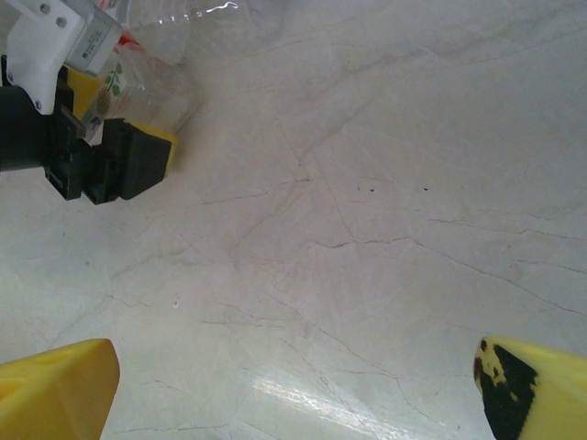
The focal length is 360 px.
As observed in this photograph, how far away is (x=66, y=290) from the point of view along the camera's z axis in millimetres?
396

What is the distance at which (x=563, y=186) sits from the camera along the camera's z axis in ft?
0.616

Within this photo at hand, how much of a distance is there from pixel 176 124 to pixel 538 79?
0.267 metres

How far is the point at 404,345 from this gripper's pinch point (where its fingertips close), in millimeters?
149

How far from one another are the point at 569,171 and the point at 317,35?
190mm

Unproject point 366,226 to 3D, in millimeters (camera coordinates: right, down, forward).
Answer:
(51, 4, 238)

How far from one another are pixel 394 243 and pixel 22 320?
0.455m

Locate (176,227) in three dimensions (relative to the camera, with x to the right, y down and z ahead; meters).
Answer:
(-0.101, 0.006, 0.322)

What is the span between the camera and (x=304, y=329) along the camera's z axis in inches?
9.93

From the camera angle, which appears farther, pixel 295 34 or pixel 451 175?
pixel 295 34

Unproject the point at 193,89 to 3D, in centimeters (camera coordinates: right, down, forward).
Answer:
(-8.8, -12.2, 33.1)

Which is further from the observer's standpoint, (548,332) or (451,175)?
(451,175)

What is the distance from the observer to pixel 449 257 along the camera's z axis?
8.32 inches

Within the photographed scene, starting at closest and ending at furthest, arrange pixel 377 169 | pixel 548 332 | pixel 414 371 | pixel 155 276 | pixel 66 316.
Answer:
pixel 548 332 → pixel 414 371 → pixel 377 169 → pixel 155 276 → pixel 66 316

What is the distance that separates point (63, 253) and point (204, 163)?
8.73 inches

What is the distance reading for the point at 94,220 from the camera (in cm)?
38.4

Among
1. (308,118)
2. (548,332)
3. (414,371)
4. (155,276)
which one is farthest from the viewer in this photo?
(155,276)

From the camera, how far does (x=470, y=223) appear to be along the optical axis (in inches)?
8.17

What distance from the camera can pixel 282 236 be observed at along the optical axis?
0.268m

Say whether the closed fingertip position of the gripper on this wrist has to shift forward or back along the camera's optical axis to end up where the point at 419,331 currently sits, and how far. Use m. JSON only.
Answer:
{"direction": "forward", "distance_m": 0.122}

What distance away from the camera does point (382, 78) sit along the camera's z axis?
0.243 meters

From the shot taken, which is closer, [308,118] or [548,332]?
[548,332]

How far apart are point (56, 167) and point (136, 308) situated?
14.8 centimetres

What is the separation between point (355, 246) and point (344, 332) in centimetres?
5.7

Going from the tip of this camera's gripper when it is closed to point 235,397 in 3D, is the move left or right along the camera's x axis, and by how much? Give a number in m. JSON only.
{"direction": "left", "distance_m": 0.043}

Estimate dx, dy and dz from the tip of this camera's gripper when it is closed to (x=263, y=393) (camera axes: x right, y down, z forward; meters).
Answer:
(-0.020, 0.091, 0.169)

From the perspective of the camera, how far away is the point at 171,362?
1.016 feet
